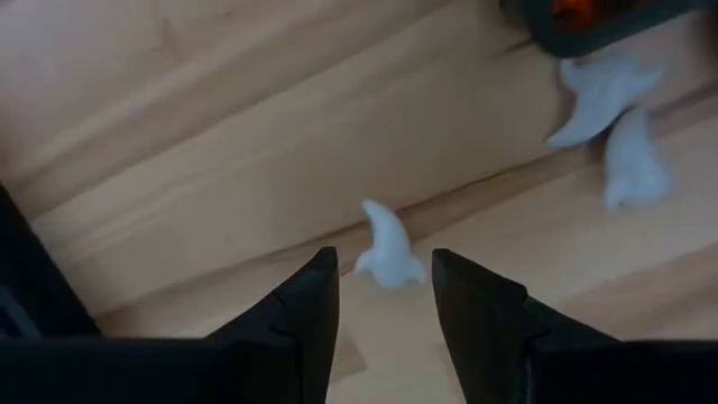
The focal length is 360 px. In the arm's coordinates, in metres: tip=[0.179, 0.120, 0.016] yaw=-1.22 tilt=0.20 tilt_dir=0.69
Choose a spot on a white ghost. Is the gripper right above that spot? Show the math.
White ghost: pixel (387, 259)
Going straight down, the gripper lands at: (394, 251)
Offset right in the image ≈ -0.002 m
Offset up in the image ≈ -0.003 m
Image right, in the arm's axes = (cos(yaw), sin(yaw)) = (cos(-1.22), sin(-1.22)) = (0.344, -0.939)
Image up, in the arm's axes = (-sin(yaw), cos(yaw)) = (0.939, 0.344)
Move = offset right × image right + offset up × image up = -0.002 × (0.344, -0.939) + (-0.003) × (0.939, 0.344) = (-0.004, 0.001) m
Goal = tip + move = (0.179, 0.120) + (-0.004, 0.001) = (0.175, 0.121) m
Distance to move = √((-0.004)² + 0.001²) = 0.004 m
Lined up (within 0.02 m)? 0.004 < 0.02, so yes
